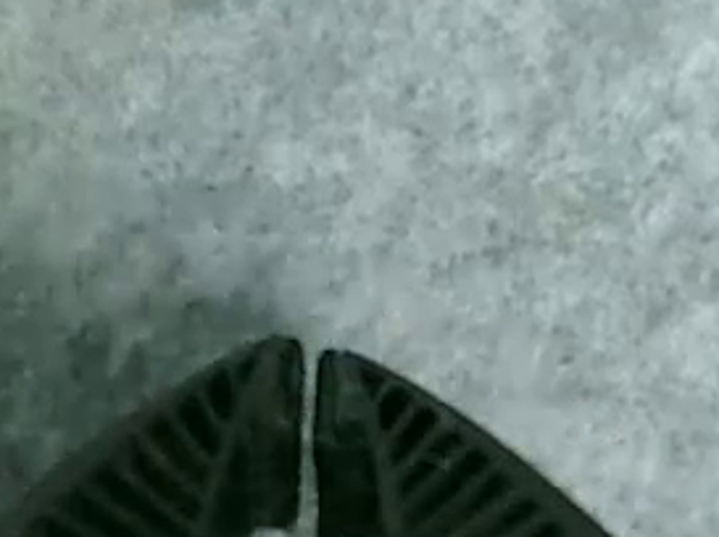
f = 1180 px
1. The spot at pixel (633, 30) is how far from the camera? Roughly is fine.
~5 in.
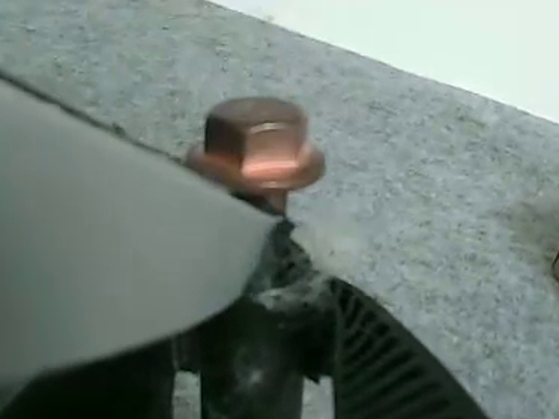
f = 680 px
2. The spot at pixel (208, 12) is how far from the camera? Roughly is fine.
~17 in.
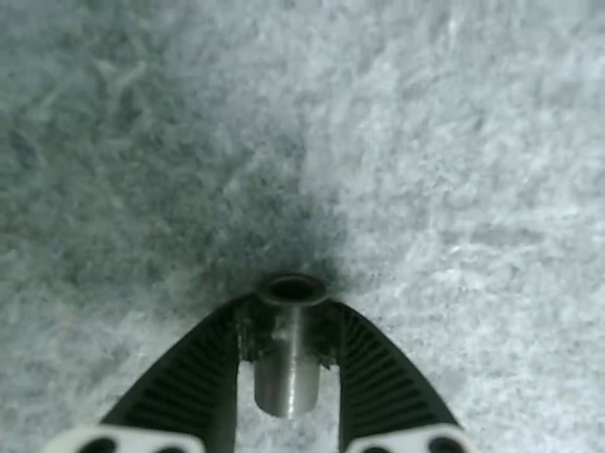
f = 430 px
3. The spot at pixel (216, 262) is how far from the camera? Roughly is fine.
~5 in.
